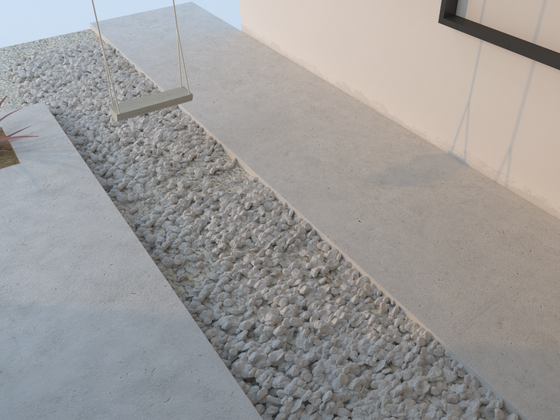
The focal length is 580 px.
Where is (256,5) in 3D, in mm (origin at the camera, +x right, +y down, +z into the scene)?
(-201, -1701, 4979)

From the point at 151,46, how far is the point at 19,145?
6.15 feet

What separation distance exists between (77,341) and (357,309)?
1.21 metres

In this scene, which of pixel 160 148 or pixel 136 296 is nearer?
pixel 136 296

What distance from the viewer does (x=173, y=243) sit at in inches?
115

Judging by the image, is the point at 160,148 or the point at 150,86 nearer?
the point at 160,148

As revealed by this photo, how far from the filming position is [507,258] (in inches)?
108

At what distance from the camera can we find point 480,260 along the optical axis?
275 cm

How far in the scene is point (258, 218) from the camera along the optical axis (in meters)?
3.11

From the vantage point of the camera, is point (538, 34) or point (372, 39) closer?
point (538, 34)

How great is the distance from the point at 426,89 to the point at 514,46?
777 mm

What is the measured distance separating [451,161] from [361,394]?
178 cm

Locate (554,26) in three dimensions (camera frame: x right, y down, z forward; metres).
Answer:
(1.23, -0.82, 2.69)

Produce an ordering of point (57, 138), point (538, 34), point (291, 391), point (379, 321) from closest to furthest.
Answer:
1. point (291, 391)
2. point (379, 321)
3. point (538, 34)
4. point (57, 138)

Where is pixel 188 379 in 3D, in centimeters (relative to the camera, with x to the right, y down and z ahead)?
(-35, 64, 214)

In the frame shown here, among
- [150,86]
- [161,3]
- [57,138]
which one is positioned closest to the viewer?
[57,138]

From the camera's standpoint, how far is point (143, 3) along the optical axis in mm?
8395

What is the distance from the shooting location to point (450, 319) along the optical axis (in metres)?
2.44

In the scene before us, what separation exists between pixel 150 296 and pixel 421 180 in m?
1.69

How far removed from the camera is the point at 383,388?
7.17 feet

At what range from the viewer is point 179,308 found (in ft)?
8.02

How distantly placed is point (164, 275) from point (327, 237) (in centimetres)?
83

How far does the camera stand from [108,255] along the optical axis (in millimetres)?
2740
